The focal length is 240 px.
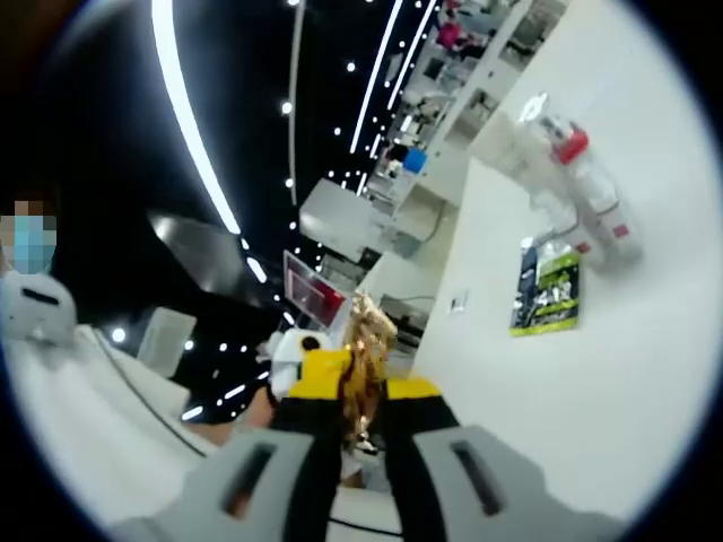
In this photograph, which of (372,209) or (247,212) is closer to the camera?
(247,212)

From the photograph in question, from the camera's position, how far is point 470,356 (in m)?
0.336

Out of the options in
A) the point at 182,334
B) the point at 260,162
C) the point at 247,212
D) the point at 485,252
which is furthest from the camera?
the point at 247,212

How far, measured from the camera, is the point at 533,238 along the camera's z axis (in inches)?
11.75

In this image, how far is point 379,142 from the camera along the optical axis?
5.283 m

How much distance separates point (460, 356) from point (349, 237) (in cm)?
438.0

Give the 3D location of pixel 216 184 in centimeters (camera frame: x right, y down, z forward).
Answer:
(-143.5, -81.9, 189.1)

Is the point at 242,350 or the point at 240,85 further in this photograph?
the point at 242,350

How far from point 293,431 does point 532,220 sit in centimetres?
42.3

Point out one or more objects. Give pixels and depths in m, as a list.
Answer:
- gold sachet [363, 367]: 0.118 m

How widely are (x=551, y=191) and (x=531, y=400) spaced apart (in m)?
0.210

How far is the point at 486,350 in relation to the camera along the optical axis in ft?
1.000

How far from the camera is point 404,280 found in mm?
2143

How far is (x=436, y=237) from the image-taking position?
134.16 inches

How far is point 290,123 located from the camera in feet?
8.901

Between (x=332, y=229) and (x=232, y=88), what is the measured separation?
331.4 cm

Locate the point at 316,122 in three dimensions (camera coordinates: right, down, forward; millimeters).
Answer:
(-816, -2591, 3577)

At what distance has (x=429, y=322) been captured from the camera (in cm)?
56.5
